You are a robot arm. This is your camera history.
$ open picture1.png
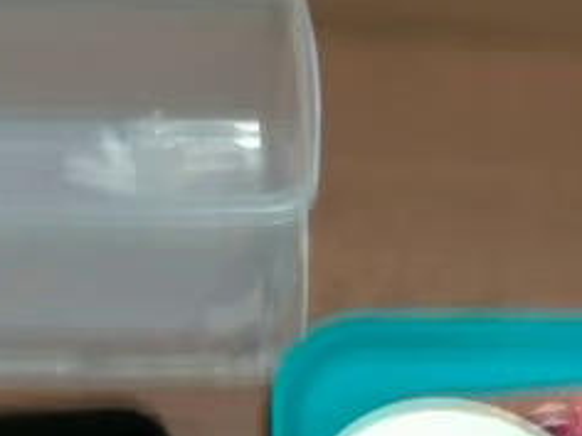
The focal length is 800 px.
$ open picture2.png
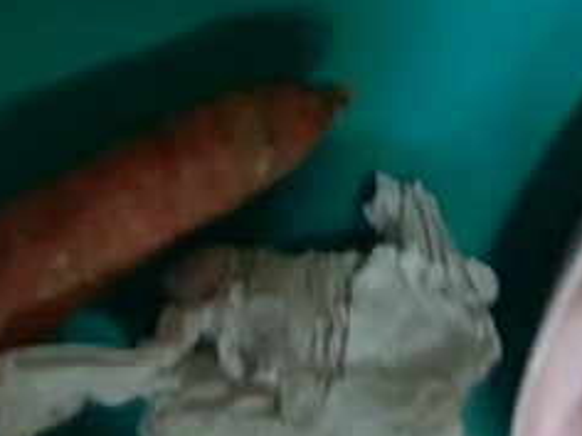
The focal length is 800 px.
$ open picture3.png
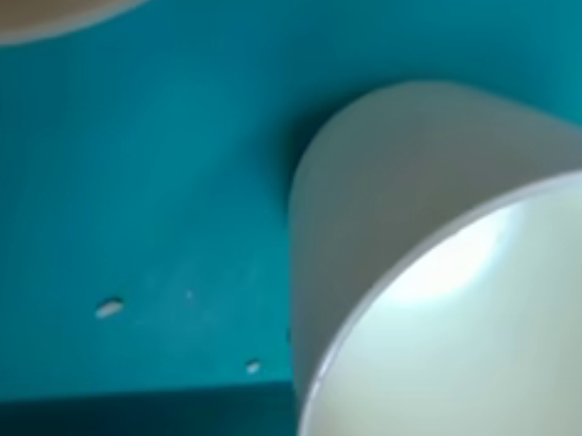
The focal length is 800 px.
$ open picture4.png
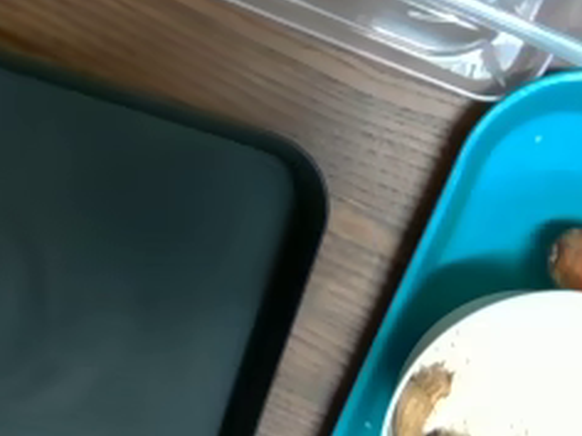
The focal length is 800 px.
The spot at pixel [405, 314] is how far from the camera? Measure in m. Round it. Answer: 0.31 m
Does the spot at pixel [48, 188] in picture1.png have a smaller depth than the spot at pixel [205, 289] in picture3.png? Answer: nope
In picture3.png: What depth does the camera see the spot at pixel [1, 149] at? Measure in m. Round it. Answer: 0.17 m
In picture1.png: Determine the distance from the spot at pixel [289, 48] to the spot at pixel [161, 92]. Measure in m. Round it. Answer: 0.10 m
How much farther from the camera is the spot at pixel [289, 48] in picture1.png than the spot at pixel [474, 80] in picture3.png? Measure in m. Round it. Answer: 0.24 m
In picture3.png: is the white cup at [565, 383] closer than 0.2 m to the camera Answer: yep
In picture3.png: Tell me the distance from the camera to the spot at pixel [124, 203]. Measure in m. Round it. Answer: 0.18 m
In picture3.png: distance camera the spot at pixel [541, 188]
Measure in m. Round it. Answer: 0.10 m
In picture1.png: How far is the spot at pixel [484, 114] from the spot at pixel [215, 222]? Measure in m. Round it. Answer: 0.28 m
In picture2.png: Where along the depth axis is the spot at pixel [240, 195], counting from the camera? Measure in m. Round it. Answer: 0.11 m
